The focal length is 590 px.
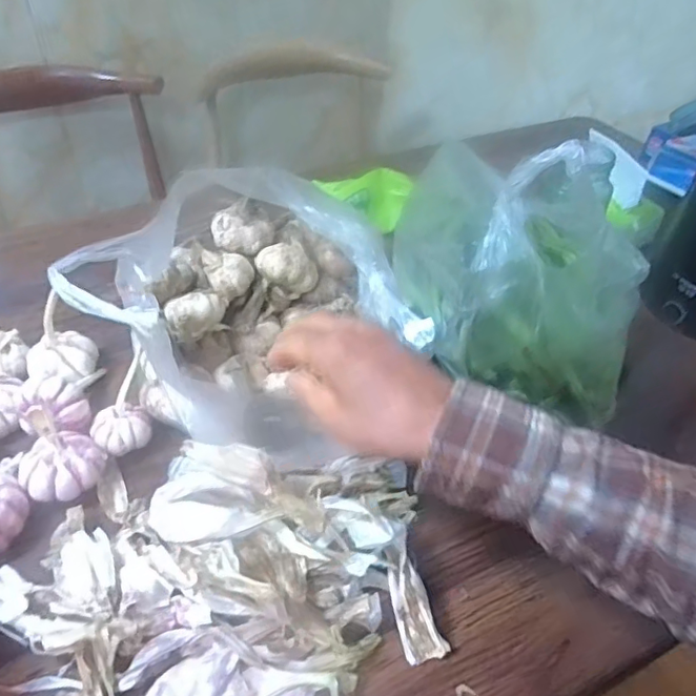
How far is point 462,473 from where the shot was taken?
0.304m

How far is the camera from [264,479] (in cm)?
37.1

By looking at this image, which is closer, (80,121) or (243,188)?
(243,188)

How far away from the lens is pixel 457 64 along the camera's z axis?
4.219 feet

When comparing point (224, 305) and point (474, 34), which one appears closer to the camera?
point (224, 305)

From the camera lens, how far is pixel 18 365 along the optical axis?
0.520 metres

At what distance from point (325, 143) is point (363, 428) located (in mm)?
1316

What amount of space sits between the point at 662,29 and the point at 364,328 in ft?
2.839

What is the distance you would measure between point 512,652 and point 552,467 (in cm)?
15.9

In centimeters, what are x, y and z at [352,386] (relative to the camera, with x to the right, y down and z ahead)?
(0.3, 2.1, 32.3)

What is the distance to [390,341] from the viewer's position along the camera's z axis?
34.1 cm

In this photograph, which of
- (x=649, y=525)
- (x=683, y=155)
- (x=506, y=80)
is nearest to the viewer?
(x=649, y=525)

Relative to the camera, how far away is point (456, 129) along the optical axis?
1.352 metres

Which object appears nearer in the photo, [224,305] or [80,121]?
[224,305]

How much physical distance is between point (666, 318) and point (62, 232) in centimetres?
67.6

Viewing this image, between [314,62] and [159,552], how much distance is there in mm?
1067

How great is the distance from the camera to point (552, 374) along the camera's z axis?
1.224 ft

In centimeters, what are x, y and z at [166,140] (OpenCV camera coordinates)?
(-41.5, -47.6, 135.8)

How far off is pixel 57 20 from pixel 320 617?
4.007 feet

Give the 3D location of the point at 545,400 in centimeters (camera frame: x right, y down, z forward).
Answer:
(13.1, 3.4, 39.3)

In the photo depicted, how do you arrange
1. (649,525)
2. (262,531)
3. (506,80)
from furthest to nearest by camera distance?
(506,80) → (262,531) → (649,525)

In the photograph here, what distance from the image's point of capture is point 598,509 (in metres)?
0.290

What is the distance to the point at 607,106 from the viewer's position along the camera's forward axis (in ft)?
3.419
